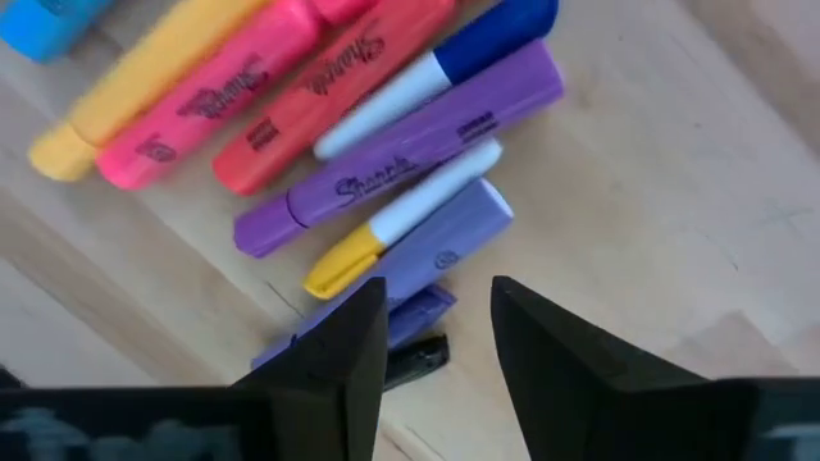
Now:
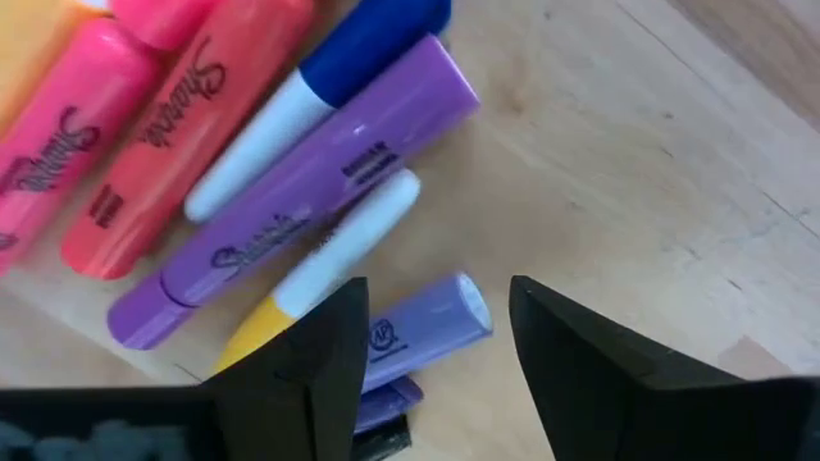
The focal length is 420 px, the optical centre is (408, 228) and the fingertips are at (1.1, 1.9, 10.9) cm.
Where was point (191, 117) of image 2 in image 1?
[348, 75]
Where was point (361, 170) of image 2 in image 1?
[469, 132]
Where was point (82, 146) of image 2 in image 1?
[251, 87]
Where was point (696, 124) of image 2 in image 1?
[721, 135]
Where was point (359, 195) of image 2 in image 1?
[456, 153]
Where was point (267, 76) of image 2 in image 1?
[405, 53]
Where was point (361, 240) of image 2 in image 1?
[448, 187]
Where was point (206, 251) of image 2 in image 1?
[332, 180]
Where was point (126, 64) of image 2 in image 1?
[303, 29]
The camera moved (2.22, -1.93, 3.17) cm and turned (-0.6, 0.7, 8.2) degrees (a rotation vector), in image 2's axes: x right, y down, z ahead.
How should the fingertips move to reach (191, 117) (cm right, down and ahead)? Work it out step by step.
Match in image 1: (348, 75)
Lens distortion: small
Without the rotation = (348, 75) rotated by (0.6, -0.7, -8.2) degrees = (321, 80)
Disparity in x = 321 - 191 = 130 px
Pixels from centre = 321 - 408 = -87 px
Depth = (focal length · move right - pixels from centre · move ahead) / disparity = (420 · 2.22 - (-87) · 3.17) / 130 = (932.4 - (-275.79)) / 130 = 1208.19 / 130 = 9.3 cm
Right of the camera = (x - centre x) · depth / focal length = (191 - 408) · 9.3 / 420 = -4.8 cm
Down from the camera = (y - centre y) · depth / focal length = (117 - 228) · 9.3 / 420 = -2.5 cm
From the fingertips = (right, down, depth) - fingertips = (-4.8, -2.5, 9.3) - (1.1, 1.9, 10.9) = (-5.9, -4.4, -1.6) cm
Between the fingers? no
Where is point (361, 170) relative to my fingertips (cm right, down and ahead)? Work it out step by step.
Match in image 1: (469, 132)
Lens distortion: small
Without the rotation = (469, 132) rotated by (0.6, -0.7, -8.2) degrees = (449, 120)
Disparity in x = 449 - 361 = 88 px
Pixels from centre = 449 - 408 = 41 px
Depth = (focal length · move right - pixels from centre · move ahead) / disparity = (420 · 2.22 - 41 · 3.17) / 88 = (932.4 - 129.97) / 88 = 802.43 / 88 = 9.1 cm
Right of the camera = (x - centre x) · depth / focal length = (361 - 408) · 9.1 / 420 = -1.0 cm
Down from the camera = (y - centre y) · depth / focal length = (170 - 228) · 9.1 / 420 = -1.3 cm
From the fingertips = (right, down, depth) - fingertips = (-1.0, -1.3, 9.1) - (1.1, 1.9, 10.9) = (-2.1, -3.2, -1.8) cm
Between the fingers? no
